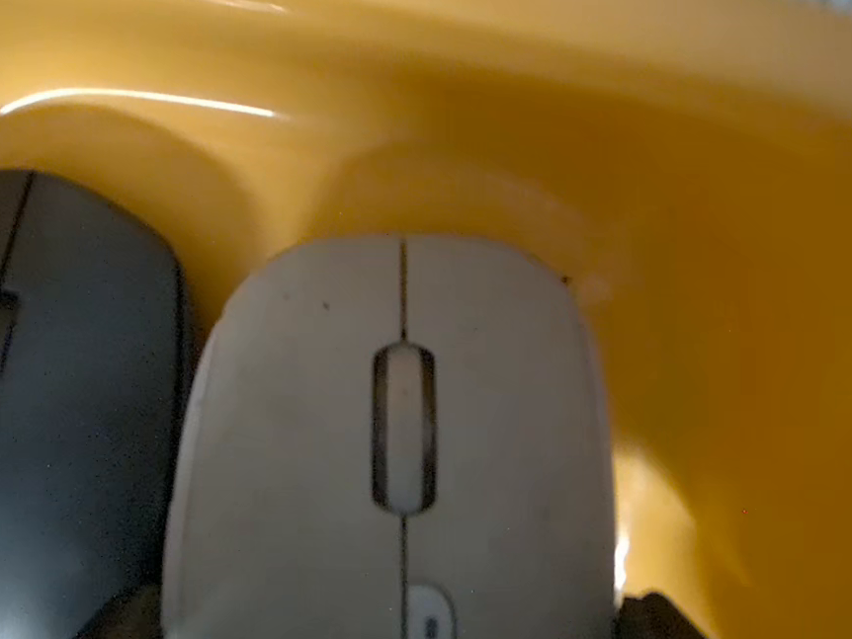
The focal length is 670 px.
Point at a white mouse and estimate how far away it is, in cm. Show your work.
Pixel: (387, 584)
Edges: (167, 544), (614, 544)
Apparent size = 614 - 167 = 447 px
Physical size: about 5.9 cm
Distance from the camera = focal length * physical size / apparent size = 670 * 5.9 / 447 = 8.8 cm
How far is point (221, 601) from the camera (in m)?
0.084
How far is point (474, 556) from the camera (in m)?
0.086
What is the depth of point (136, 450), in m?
0.095
